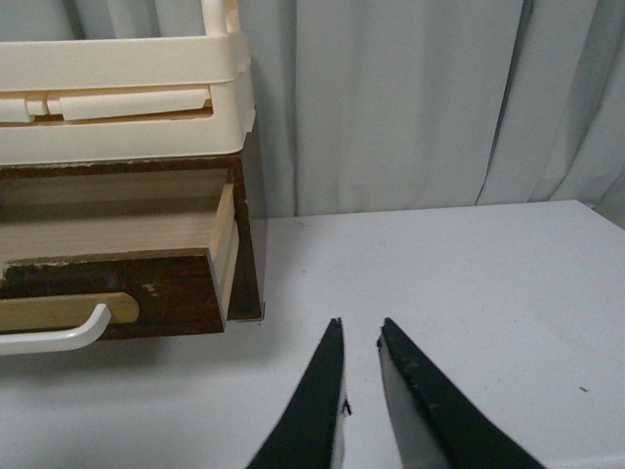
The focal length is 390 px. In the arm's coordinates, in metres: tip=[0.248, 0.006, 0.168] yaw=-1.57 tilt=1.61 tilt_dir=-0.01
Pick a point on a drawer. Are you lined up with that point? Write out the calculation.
Drawer: pixel (166, 294)
Spot straight below the gripper: below the picture
Offset right in the picture ≈ -0.119 m
Offset up in the picture ≈ 0.156 m
Picture right, in the arm's axes = (cos(yaw), sin(yaw)) = (cos(-1.57), sin(-1.57)) = (0.001, -1.000)
Picture up, in the arm's axes = (-sin(yaw), cos(yaw)) = (1.000, 0.001)
Move = offset right × picture right + offset up × picture up = -0.119 × (0.001, -1.000) + 0.156 × (1.000, 0.001) = (0.156, 0.119) m
New position = tip + move = (0.248, 0.006) + (0.156, 0.119) = (0.404, 0.125) m
Length of the move = √(0.156² + 0.119²) = 0.196 m
Lined up (within 0.02 m)? 0.196 ≥ 0.02, so no
